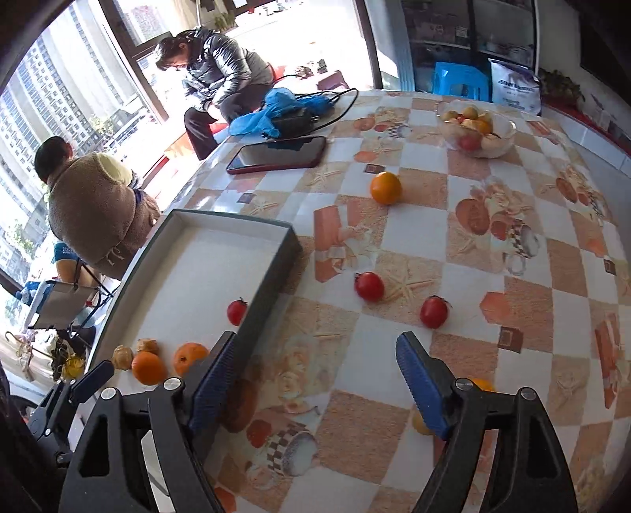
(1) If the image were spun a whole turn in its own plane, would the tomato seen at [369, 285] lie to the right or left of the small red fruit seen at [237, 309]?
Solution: Right.
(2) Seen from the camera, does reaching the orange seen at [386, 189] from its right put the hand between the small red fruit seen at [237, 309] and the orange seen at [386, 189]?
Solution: No.
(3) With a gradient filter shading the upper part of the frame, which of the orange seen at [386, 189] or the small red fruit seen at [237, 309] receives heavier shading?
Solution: The orange.
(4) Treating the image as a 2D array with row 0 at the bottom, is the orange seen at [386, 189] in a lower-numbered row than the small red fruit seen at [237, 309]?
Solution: No.
